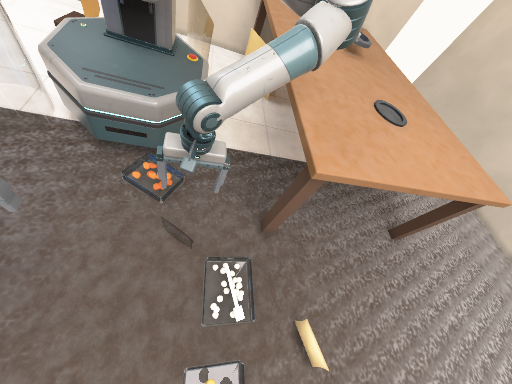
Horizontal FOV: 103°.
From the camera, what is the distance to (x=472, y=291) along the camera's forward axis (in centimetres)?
108.6

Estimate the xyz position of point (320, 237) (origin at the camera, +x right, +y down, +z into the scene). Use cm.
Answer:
(29.7, 21.0, 95.1)

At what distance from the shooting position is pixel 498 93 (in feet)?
4.875

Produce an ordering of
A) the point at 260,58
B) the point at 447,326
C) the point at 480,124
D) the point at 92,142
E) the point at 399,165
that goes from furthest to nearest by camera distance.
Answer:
1. the point at 480,124
2. the point at 447,326
3. the point at 92,142
4. the point at 399,165
5. the point at 260,58

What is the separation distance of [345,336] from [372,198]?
771mm

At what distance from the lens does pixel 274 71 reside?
35.4 centimetres

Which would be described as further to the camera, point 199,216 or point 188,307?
point 199,216

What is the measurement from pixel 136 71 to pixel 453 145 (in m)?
1.291

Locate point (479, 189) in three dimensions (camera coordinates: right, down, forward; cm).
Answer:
(78.4, -0.9, 72.4)

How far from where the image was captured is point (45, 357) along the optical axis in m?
0.498

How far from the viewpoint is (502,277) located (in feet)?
4.034

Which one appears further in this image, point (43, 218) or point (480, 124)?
point (480, 124)

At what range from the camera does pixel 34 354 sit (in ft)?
1.623

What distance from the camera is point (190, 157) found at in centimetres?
35.9

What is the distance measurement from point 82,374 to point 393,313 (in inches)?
41.96

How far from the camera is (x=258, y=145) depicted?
3.726ft

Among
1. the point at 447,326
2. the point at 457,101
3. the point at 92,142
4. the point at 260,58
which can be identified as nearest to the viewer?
the point at 260,58

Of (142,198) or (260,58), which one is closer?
(260,58)

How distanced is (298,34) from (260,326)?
0.787 meters

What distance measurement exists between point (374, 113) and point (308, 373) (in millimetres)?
922

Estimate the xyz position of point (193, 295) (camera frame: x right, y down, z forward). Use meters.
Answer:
(-0.202, 0.334, 0.665)

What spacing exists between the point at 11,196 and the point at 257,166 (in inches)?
32.93

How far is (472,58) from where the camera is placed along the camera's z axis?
1.652 m
